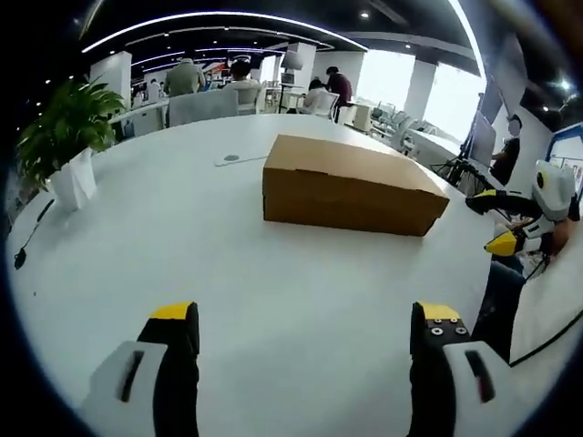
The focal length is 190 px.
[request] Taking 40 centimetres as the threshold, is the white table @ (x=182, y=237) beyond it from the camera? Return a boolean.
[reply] False
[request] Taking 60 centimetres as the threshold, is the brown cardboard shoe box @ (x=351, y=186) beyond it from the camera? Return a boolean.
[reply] False
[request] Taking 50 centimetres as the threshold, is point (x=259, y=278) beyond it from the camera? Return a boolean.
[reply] False
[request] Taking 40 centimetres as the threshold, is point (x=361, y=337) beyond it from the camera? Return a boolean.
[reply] False
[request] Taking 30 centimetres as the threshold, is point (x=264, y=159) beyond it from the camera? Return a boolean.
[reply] True
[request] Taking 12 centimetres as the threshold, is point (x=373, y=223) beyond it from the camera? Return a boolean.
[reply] True
